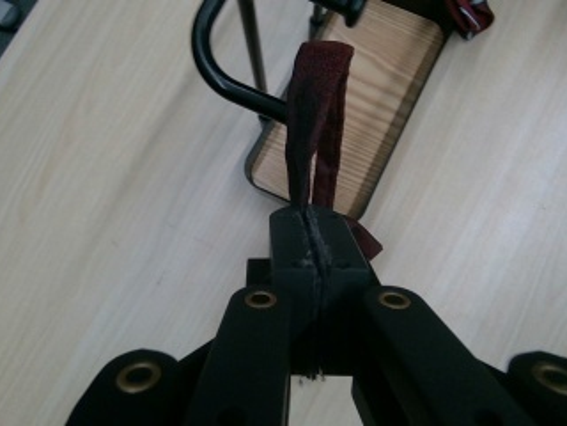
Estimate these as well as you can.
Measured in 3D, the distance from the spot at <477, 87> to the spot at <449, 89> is 23 mm.
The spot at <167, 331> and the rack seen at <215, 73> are 235 mm apart.
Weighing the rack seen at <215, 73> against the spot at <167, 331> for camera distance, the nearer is the rack seen at <215, 73>.
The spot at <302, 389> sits 293 mm from the camera.
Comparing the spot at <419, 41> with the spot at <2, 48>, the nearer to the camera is the spot at <419, 41>.
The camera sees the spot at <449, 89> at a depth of 329 mm.
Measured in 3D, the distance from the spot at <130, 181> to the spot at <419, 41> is 275 mm.
